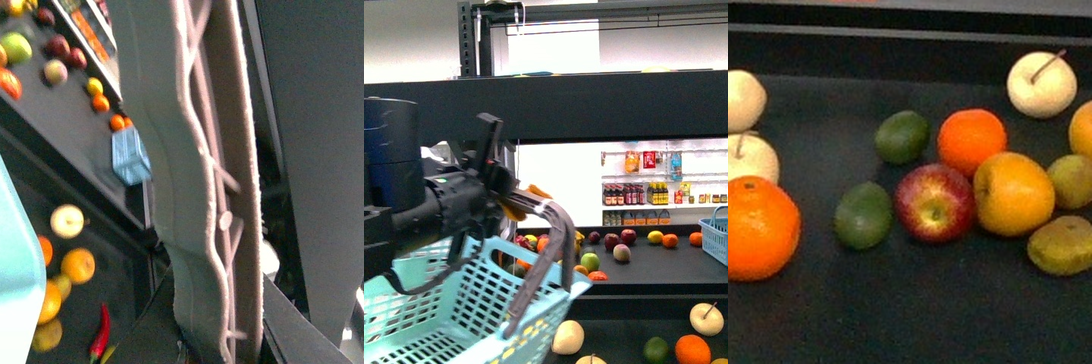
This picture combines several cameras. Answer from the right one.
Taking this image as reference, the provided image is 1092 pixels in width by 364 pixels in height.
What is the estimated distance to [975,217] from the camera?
713 mm

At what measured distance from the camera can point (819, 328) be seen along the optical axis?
0.615 metres

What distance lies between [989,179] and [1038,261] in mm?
94

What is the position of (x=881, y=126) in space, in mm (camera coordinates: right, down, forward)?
(-34, -66, 804)

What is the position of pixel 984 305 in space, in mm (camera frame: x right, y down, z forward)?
(67, 112, 646)

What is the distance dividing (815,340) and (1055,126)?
44.8cm

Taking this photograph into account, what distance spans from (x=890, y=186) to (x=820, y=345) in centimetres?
23.3

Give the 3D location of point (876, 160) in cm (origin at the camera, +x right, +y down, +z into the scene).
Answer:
(-4.1, -2.6, 81.6)

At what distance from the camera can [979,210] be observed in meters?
0.705

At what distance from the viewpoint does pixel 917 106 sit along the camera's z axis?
917mm

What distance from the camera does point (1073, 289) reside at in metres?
0.667

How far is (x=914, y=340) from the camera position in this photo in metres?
0.611

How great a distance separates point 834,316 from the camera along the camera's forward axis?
62.6 centimetres

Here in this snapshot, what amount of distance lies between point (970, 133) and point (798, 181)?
20.4 centimetres

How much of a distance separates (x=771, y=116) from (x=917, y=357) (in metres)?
0.417

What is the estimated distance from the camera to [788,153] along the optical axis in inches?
32.34

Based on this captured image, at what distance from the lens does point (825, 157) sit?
818 mm

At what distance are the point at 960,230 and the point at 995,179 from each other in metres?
0.064
